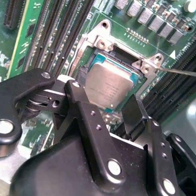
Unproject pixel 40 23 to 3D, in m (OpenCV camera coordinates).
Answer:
(-0.046, -0.060, 0.128)

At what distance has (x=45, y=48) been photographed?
0.454 ft

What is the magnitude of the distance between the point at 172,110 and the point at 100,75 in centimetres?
9.2

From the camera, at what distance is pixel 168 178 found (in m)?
0.072

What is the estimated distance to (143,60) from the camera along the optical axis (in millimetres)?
142

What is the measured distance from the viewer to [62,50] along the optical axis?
5.56 inches

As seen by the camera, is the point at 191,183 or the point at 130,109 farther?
the point at 130,109

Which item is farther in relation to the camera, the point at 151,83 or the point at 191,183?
the point at 151,83

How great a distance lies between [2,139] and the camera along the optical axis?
0.183ft

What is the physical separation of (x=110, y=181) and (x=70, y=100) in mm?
53

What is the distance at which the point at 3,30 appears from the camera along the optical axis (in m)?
0.135

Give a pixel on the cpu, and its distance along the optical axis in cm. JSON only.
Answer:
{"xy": [109, 85], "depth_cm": 15.4}

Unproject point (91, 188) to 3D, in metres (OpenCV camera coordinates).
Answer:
(-0.002, 0.032, 0.057)

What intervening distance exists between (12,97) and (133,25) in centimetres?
10.6

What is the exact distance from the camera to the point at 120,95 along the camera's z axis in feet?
0.527

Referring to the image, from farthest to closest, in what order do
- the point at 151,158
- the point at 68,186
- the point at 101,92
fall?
the point at 101,92 → the point at 151,158 → the point at 68,186

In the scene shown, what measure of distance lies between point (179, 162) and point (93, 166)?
2.81 inches

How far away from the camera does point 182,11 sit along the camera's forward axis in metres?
0.124

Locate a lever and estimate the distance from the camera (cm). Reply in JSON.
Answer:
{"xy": [194, 73], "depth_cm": 10.9}
